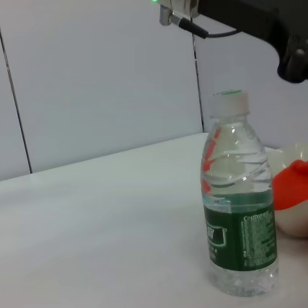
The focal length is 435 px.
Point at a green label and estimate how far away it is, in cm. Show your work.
Location: (241, 242)
Edge pixels: (208, 239), (276, 235)
Size in pixels = sqrt((276 - 208)^2 + (239 - 235)^2) = 68 px
Actual size: about 5.8 cm
Distance = focal length * actual size / size in pixels = 435 * 5.8 / 68 = 37.1 cm
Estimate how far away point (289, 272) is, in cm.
41.7
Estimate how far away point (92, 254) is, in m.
0.513
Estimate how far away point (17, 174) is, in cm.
89.5
